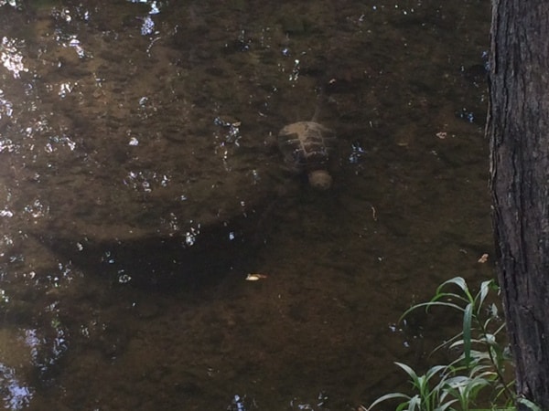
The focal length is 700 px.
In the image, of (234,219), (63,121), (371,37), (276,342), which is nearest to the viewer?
(276,342)

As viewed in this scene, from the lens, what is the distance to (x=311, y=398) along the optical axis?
10.1 ft

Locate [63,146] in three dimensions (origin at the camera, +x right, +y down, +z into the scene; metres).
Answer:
(-1.40, -0.39, 4.63)

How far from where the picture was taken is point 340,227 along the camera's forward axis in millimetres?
4000

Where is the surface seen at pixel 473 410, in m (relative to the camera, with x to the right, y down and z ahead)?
(0.57, 0.59, 2.01)

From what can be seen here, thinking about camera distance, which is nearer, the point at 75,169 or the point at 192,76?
the point at 75,169

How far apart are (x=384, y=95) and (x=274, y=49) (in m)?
1.10

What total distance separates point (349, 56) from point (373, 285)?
2.56 metres

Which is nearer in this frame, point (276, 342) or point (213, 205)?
point (276, 342)

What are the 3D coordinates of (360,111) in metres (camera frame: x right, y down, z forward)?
(0.62, -0.67, 5.00)

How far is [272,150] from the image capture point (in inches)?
182

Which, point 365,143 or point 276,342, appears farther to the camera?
point 365,143

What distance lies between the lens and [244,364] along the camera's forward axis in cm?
324

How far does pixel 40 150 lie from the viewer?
4594 millimetres

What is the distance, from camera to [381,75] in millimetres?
5387

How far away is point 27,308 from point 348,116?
100 inches

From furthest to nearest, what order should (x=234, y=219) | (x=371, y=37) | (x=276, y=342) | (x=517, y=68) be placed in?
(x=371, y=37) > (x=234, y=219) > (x=276, y=342) > (x=517, y=68)

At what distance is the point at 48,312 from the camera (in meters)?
3.49

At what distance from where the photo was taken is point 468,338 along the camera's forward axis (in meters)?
1.72

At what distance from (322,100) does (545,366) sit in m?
3.77

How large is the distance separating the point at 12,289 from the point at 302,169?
1.83 metres

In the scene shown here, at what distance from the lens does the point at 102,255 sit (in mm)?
3818

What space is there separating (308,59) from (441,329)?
2.87m
